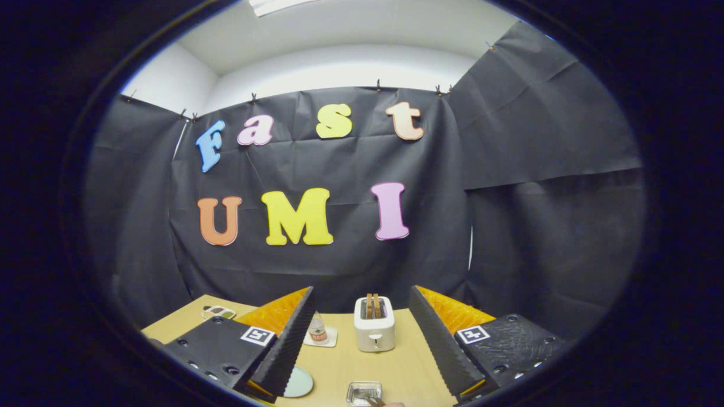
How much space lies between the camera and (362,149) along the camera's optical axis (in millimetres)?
918

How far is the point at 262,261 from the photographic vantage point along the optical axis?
839 millimetres

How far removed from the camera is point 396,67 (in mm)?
996

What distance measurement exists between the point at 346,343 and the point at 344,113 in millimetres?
1230

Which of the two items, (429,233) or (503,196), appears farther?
(429,233)

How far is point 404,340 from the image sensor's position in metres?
0.481

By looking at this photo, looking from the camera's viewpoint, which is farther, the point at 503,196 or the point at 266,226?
the point at 266,226

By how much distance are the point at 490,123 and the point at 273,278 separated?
1.300 meters

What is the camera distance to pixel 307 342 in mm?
479

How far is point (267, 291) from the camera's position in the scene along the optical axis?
81.4 cm

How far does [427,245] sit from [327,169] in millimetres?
646

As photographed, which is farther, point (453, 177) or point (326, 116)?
point (326, 116)

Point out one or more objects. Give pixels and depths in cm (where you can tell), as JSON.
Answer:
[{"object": "toaster", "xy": [374, 330], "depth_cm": 41.4}, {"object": "table", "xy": [406, 368]}, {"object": "round pale plate", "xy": [300, 383]}, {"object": "small holder", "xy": [364, 392]}, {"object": "black cloth wall", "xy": [511, 227], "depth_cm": 52.7}, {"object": "square coaster", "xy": [329, 340], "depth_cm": 50.4}]

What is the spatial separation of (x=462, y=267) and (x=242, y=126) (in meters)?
1.568

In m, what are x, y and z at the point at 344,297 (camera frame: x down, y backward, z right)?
(0.537, -0.830, -0.089)

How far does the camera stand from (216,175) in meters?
0.877

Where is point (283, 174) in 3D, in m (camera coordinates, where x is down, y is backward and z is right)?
(-0.169, -0.891, -0.394)

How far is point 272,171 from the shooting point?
2.922 feet
